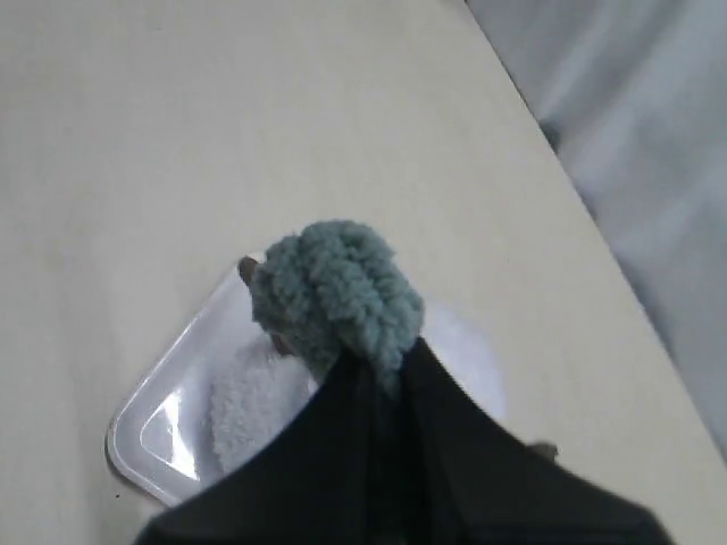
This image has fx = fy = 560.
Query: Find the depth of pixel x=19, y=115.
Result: About 45.8 cm
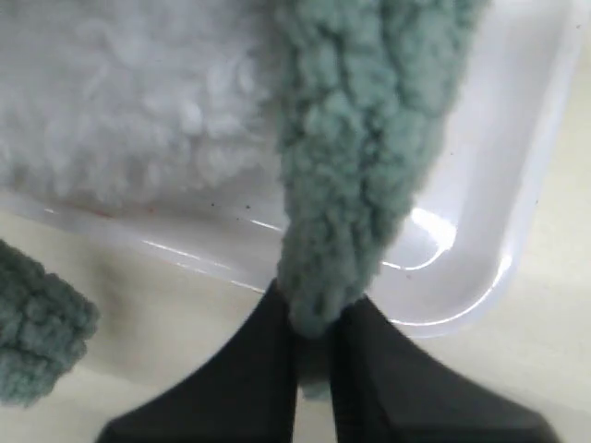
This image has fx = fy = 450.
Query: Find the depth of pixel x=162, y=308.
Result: About 14.8 cm
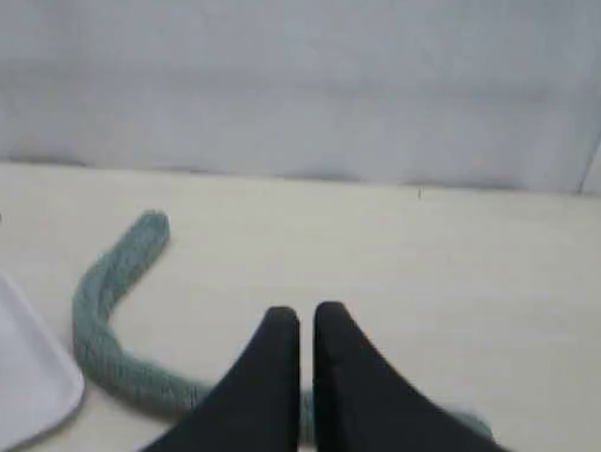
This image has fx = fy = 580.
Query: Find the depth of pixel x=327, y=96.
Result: About 69.3 cm
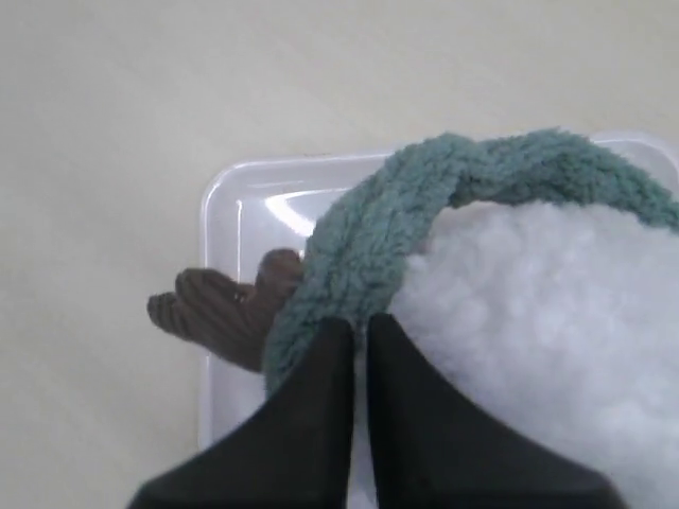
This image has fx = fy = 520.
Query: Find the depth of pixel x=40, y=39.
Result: About 33.4 cm
